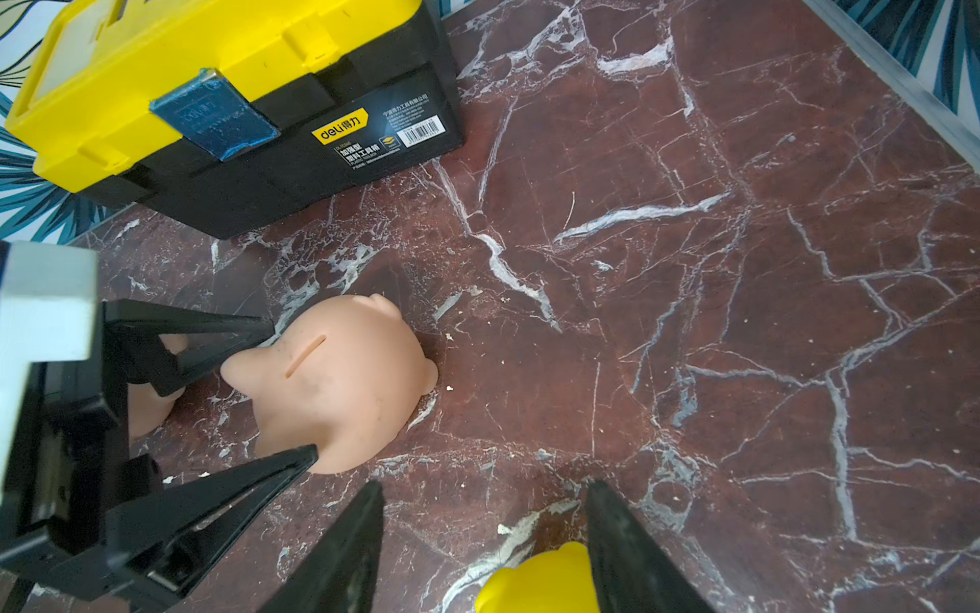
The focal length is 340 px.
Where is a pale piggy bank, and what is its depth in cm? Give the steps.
Pixel: (338, 381)
Edge pixels: (293, 322), (374, 455)
Apparent span = √((374 - 293)² + (455 - 322)²) = 156 px
Real span ≈ 9.8 cm
Distance from the camera = focal length × real span / apparent span = 340 × 9.8 / 156 = 21.4 cm
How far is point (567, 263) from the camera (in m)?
0.283
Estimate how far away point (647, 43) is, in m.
0.320
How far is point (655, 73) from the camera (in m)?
0.308
